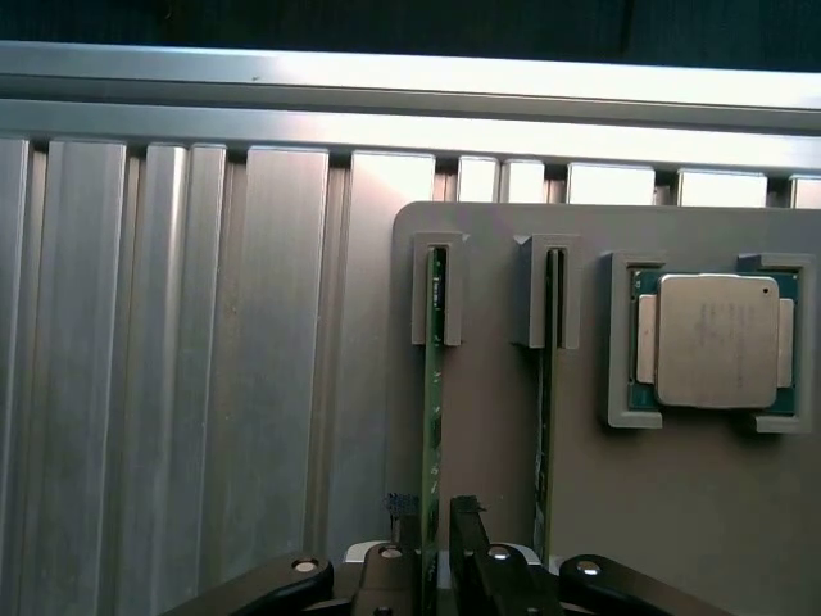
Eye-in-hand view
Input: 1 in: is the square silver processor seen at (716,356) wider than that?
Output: Yes
